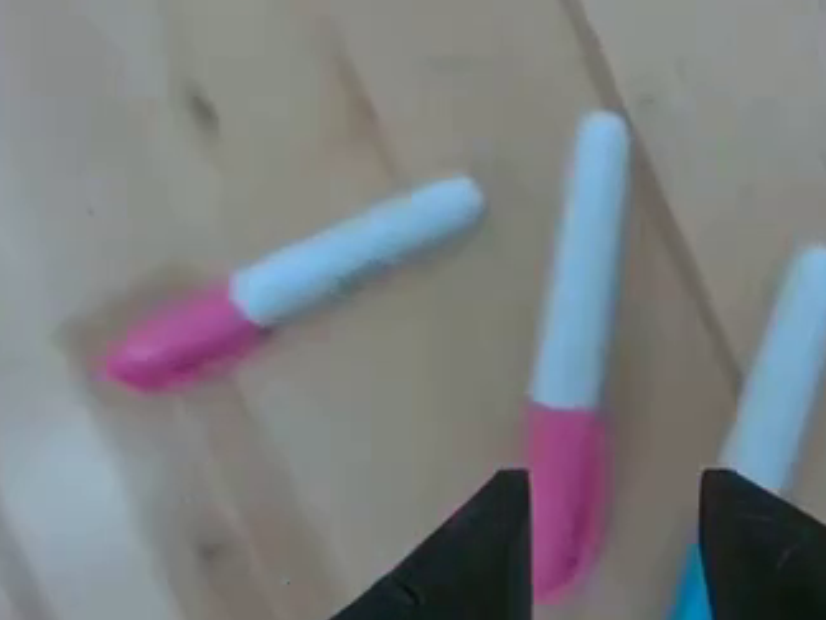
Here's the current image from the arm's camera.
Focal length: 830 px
Along the viewing direction, how far away is the marker seen at <196, 336>?
A: 30 centimeters
B: 16 centimeters
C: 57 centimeters
=> B
How wide is the marker seen at <196, 336>, for grasping purposes? (in centimeters) Round it.
=> 1 centimeter
